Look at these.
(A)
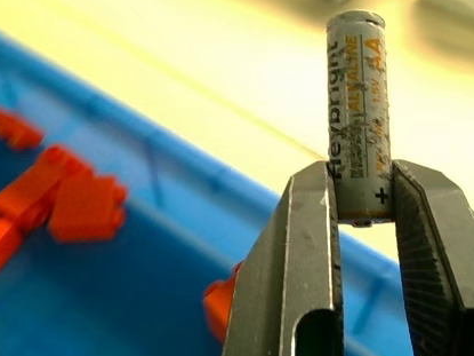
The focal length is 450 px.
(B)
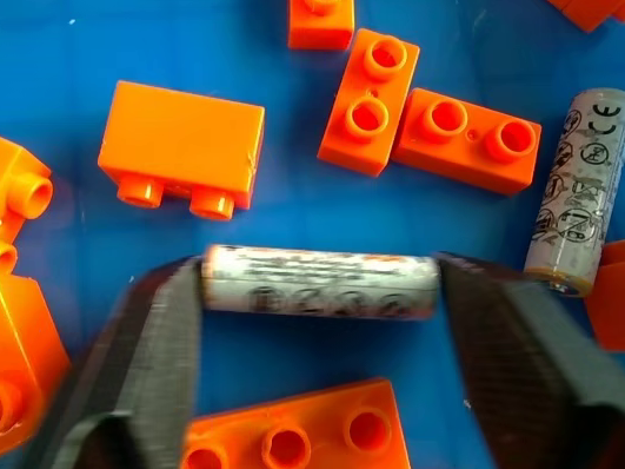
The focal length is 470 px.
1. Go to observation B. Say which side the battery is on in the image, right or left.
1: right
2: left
1
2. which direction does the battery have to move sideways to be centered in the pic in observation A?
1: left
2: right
1
